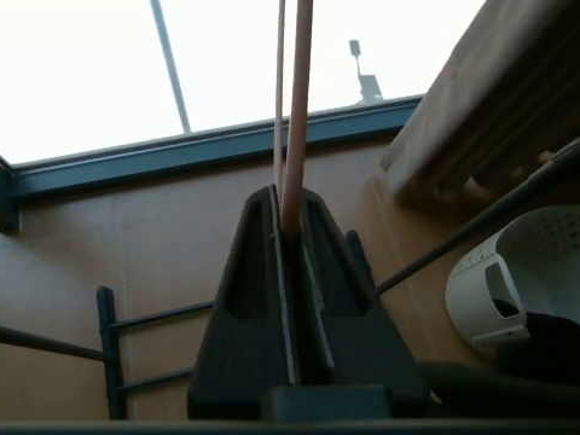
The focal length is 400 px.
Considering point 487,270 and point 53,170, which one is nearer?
point 487,270

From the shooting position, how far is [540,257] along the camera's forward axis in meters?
1.179

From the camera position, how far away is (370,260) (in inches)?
48.30

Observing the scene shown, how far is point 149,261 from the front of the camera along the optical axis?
1.168 metres

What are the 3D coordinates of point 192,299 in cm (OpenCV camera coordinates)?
(-28.8, 23.9, 113.1)

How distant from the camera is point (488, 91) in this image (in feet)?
2.797

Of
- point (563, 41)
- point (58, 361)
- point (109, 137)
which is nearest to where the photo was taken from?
point (563, 41)

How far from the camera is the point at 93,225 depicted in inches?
47.32

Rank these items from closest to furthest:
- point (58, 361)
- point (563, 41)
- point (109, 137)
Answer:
point (563, 41)
point (58, 361)
point (109, 137)

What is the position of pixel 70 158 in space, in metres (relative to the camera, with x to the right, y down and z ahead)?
(-0.738, -0.198, 1.249)

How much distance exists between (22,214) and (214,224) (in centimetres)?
62.8

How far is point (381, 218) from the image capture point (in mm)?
1294

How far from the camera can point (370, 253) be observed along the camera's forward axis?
1.237 meters

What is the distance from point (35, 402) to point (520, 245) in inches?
55.04

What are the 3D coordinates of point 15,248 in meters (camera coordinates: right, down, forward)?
(-0.860, 0.097, 1.144)

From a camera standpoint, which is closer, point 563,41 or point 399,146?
point 563,41

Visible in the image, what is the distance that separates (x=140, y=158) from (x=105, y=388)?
713 mm

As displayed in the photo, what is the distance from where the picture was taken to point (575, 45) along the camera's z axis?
79.7cm

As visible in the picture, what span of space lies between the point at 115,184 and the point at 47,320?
0.469m

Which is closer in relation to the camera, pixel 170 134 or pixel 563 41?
pixel 563 41

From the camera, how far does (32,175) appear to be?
1.212 m

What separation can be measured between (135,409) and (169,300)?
0.297m

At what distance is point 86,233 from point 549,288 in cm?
139.2
